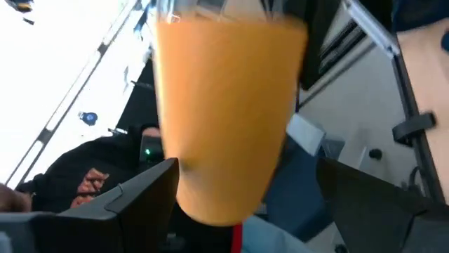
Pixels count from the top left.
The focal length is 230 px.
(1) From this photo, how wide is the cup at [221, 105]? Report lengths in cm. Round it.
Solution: ~6 cm
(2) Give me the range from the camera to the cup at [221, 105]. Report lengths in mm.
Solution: ~96 mm
